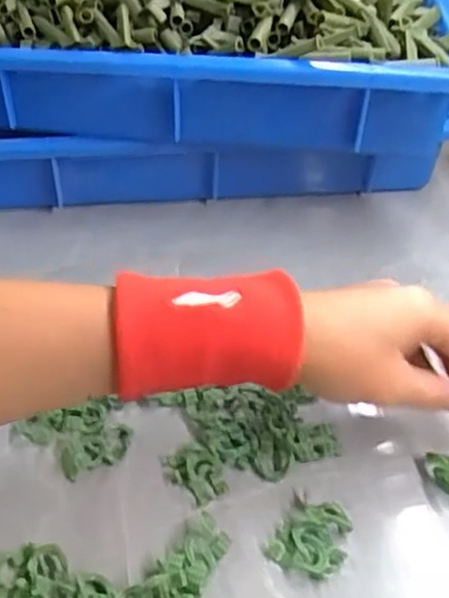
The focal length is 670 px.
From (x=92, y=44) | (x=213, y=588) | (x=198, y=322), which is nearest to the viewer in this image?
(x=198, y=322)

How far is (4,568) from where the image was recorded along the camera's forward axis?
0.37 metres

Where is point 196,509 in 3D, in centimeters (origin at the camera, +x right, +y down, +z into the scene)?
(-1.9, 11.9, 40.5)

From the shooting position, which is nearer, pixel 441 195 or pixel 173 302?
pixel 173 302

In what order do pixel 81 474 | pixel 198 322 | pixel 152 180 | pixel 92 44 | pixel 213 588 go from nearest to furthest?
pixel 198 322 → pixel 213 588 → pixel 81 474 → pixel 92 44 → pixel 152 180

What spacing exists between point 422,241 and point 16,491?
377mm

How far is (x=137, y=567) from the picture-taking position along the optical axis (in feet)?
1.24

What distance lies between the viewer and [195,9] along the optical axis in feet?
1.69

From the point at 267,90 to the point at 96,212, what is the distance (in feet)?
0.68

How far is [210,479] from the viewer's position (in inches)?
16.31

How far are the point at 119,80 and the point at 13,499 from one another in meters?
0.30

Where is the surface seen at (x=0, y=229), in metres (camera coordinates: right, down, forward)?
(-0.212, -0.065, 0.609)

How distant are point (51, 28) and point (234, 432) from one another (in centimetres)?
33.0

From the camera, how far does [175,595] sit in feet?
1.18

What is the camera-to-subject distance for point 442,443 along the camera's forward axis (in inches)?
17.75

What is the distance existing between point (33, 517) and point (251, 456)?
0.13 m

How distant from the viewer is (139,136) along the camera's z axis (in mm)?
544

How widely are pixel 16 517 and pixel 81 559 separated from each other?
47 millimetres

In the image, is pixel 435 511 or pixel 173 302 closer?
pixel 173 302

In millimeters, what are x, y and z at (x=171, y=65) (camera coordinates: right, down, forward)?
(-39, -172, 476)

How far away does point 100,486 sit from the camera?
0.41 m

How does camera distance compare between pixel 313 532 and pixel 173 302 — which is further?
pixel 313 532

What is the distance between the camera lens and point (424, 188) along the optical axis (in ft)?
2.10
